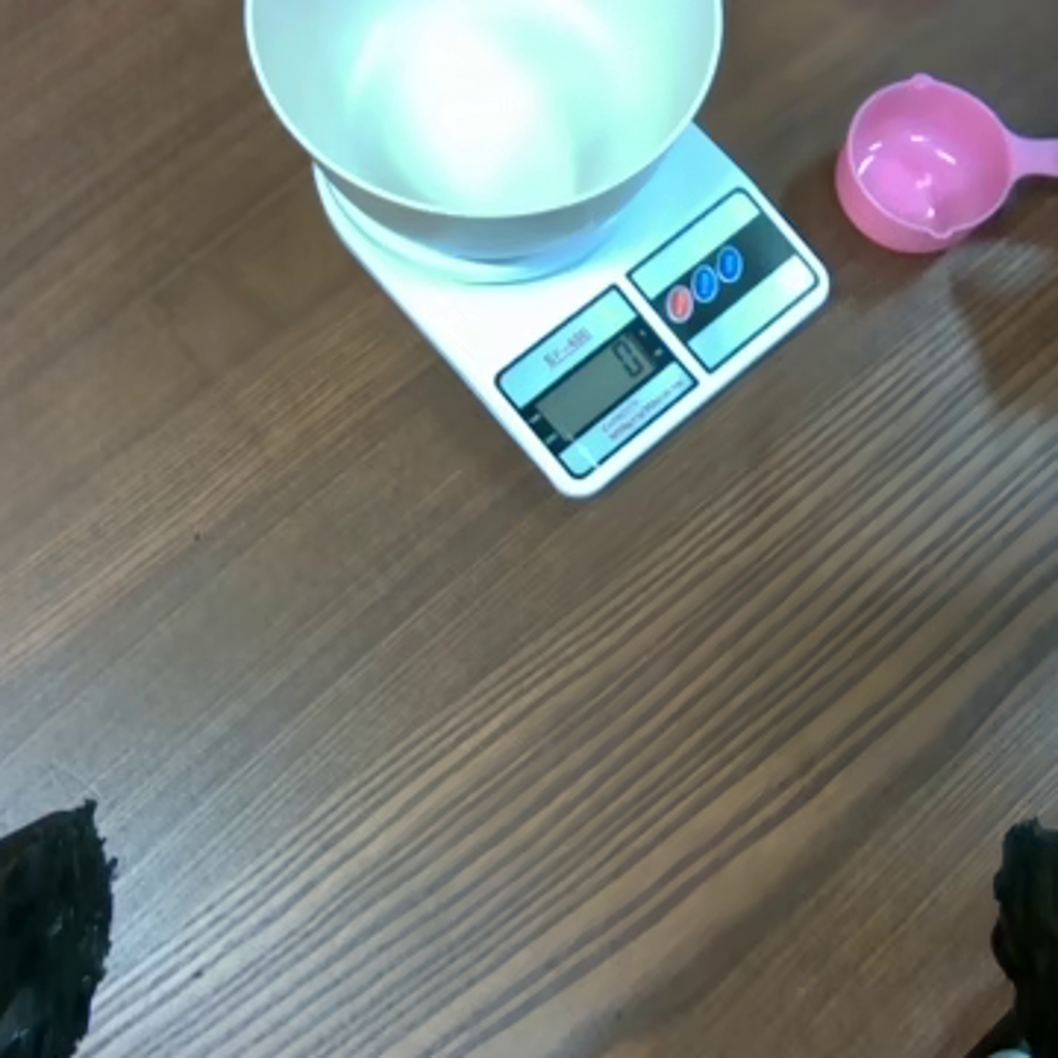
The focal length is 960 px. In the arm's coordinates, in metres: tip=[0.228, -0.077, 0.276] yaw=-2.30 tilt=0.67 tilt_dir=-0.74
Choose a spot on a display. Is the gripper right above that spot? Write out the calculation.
Display: pixel (606, 380)
Spot straight below the gripper: (558, 773)
Gap right in the picture ≈ 0.017 m
Gap up in the picture ≈ 0.158 m
Picture right, in the arm's axes = (cos(yaw), sin(yaw)) = (cos(-2.30), sin(-2.30)) = (-0.666, -0.746)
Picture up, in the arm's axes = (-sin(yaw), cos(yaw)) = (0.746, -0.666)
Move = gap right × picture right + gap up × picture up = 0.017 × (-0.666, -0.746) + 0.158 × (0.746, -0.666) = (0.107, -0.118) m
Goal = tip + move = (0.228, -0.077) + (0.107, -0.118) = (0.335, -0.195) m
Length of the move = √(0.107² + (-0.118)²) = 0.159 m
Lined up (within 0.02 m)? 0.159 ≥ 0.02, so no
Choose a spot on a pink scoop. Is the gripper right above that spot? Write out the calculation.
Pink scoop: pixel (933, 163)
Spot straight below the gripper: (558, 773)
Gap right in the picture ≈ 0.161 m
Gap up in the picture ≈ 0.264 m
Picture right, in the arm's axes = (cos(yaw), sin(yaw)) = (cos(-2.30), sin(-2.30)) = (-0.666, -0.746)
Picture up, in the arm's axes = (-sin(yaw), cos(yaw)) = (0.746, -0.666)
Move = gap right × picture right + gap up × picture up = 0.161 × (-0.666, -0.746) + 0.264 × (0.746, -0.666) = (0.090, -0.296) m
Goal = tip + move = (0.228, -0.077) + (0.090, -0.296) = (0.318, -0.373) m
Length of the move = √(0.090² + (-0.296)²) = 0.309 m
Lined up (within 0.02 m)? 0.309 ≥ 0.02, so no
